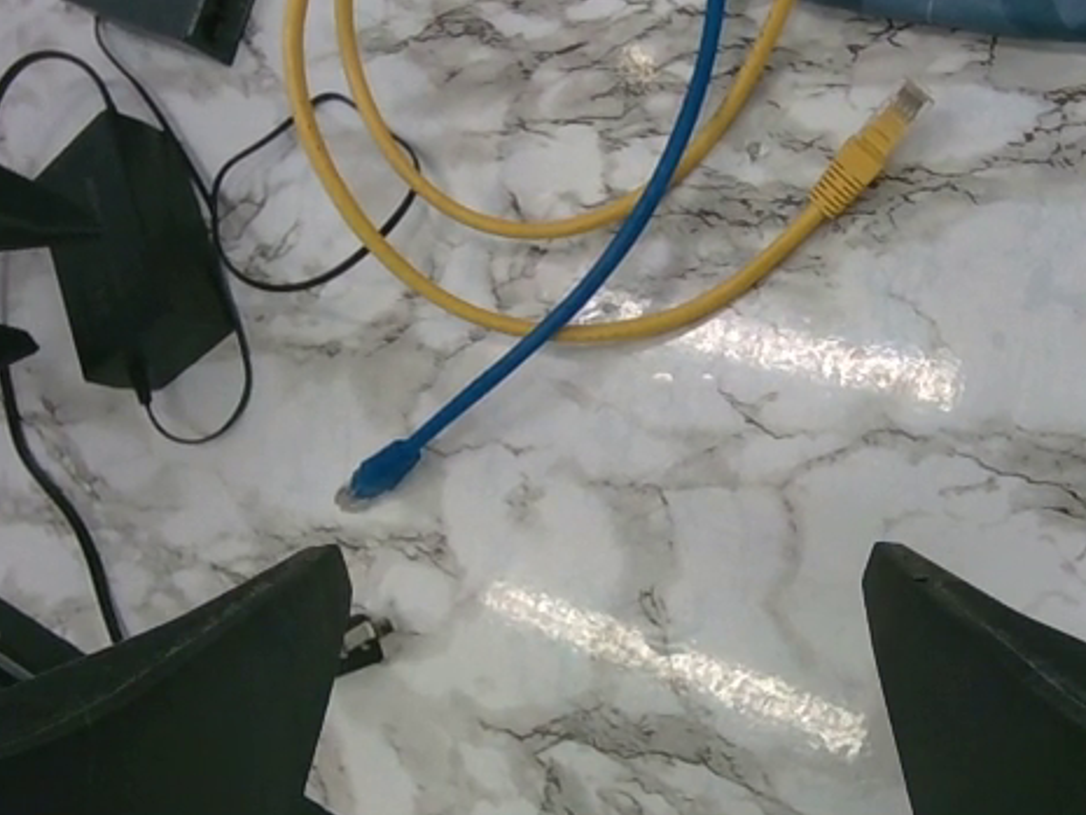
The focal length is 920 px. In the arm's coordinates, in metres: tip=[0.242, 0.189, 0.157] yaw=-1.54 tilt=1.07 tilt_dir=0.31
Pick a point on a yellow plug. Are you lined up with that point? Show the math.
Yellow plug: at (869, 148)
Where the gripper would land if it went straight down: (832, 565)
Gap right in the picture ≈ 0.022 m
Gap up in the picture ≈ 0.118 m
Picture right, in the arm's axes = (cos(yaw), sin(yaw)) = (cos(-1.54), sin(-1.54)) = (0.031, -1.000)
Picture up, in the arm's axes = (-sin(yaw), cos(yaw)) = (1.000, 0.031)
Move = gap right × picture right + gap up × picture up = 0.022 × (0.031, -1.000) + 0.118 × (1.000, 0.031) = (0.119, -0.018) m
Goal = tip + move = (0.242, 0.189) + (0.119, -0.018) = (0.361, 0.171) m
Distance to move = √(0.119² + (-0.018)²) = 0.120 m
Lined up (within 0.02 m)? 0.120 ≥ 0.02, so no
